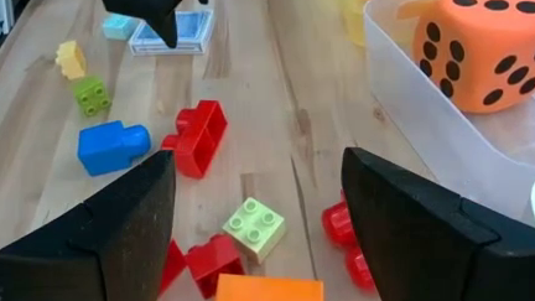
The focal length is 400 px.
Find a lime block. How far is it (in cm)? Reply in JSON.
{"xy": [255, 226], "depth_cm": 27.9}
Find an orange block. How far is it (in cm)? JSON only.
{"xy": [269, 297], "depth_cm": 23.1}
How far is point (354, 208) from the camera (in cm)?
9.7
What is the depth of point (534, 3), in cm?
30.2
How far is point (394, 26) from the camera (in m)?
0.361
